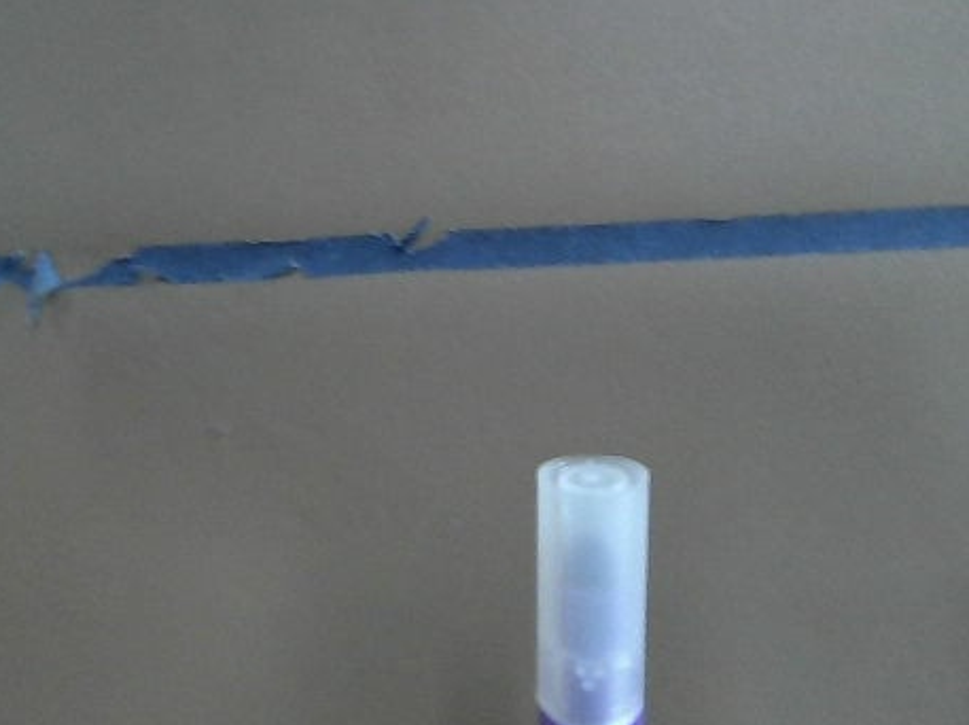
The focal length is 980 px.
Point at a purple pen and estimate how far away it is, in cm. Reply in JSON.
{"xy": [592, 497], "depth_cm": 16.0}
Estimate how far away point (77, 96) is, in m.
0.26
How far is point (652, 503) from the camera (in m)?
0.23
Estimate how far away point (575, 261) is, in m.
0.24
